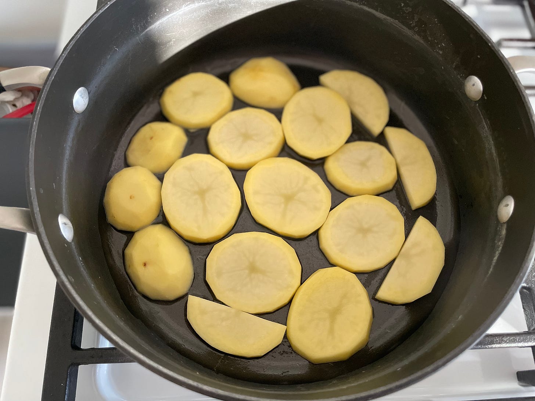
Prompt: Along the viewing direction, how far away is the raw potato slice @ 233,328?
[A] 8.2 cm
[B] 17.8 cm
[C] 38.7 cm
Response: [C]

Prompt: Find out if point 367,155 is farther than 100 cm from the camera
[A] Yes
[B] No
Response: [B]

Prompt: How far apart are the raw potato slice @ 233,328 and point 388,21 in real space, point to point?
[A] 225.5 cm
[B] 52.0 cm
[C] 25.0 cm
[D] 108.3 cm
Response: [C]

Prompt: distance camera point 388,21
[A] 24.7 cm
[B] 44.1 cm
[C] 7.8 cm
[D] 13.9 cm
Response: [B]

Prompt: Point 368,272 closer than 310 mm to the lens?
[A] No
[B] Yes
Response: [A]

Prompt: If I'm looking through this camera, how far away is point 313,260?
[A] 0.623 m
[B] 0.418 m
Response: [B]

